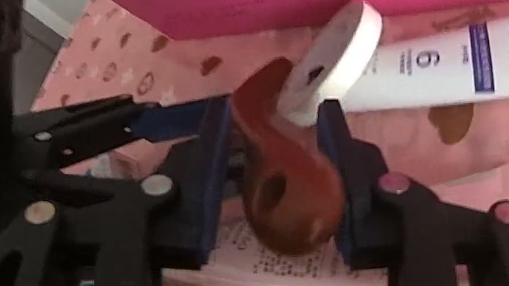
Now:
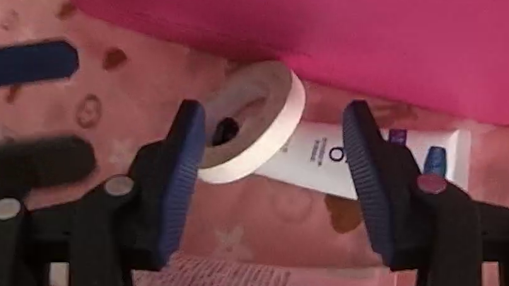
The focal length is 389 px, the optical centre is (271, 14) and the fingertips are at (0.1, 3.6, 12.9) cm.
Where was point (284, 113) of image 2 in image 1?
[360, 32]
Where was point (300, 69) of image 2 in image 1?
[373, 2]
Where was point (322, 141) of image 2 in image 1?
[407, 52]
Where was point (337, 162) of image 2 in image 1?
[426, 67]
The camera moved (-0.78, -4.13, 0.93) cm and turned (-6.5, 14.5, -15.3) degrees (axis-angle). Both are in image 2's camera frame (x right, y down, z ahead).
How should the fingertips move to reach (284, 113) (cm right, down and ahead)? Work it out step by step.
Same point in image 1: (360, 32)
Lens distortion: small
With the camera's turn undone = (360, 32) rotated by (6.5, -14.5, 15.3) degrees = (259, -2)
Shift in y = -2 - 113 = -115 px
Pixels from centre = -2 - 14 = -16 px
Depth = (focal length × move down - pixels from centre × move ahead) / shift = (389 × (-4.13) - (-16) × 0.93) / (-115) = (-1606.57 - (-14.88)) / (-115) = -1591.69 / (-115) = 13.8 cm
Right of the camera = (x - centre x) × depth / focal length = (284 - 271) × 13.8 / 389 = 0.5 cm
Down from the camera = (y - centre y) × depth / focal length = (113 - 14) × 13.8 / 389 = 3.5 cm
Offset = (right, down, depth) - fingertips = (0.5, 3.5, 13.8) - (0.1, 3.6, 12.9) = (0.4, -0.1, 0.9) cm
Would the fingertips close on that exact spot? maybe
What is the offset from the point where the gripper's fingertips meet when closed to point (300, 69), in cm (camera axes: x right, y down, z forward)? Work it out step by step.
Same point in image 1: (373, 2)
Lens distortion: small
With the camera's turn undone = (373, 2) rotated by (6.5, -14.5, 15.3) degrees = (279, -27)
Shift in y = -27 - 69 = -96 px
Pixels from centre = -27 - 14 = -41 px
Depth = (focal length × move down - pixels from centre × move ahead) / shift = (389 × (-4.13) - (-41) × 0.93) / (-96) = (-1606.57 - (-38.13)) / (-96) = -1568.44 / (-96) = 16.3 cm
Right of the camera = (x - centre x) × depth / focal length = (300 - 271) × 16.3 / 389 = 1.2 cm
Down from the camera = (y - centre y) × depth / focal length = (69 - 14) × 16.3 / 389 = 2.3 cm
Offset = (right, down, depth) - fingertips = (1.2, 2.3, 16.3) - (0.1, 3.6, 12.9) = (1.1, -1.3, 3.4) cm
Would the fingertips close on that exact spot? no
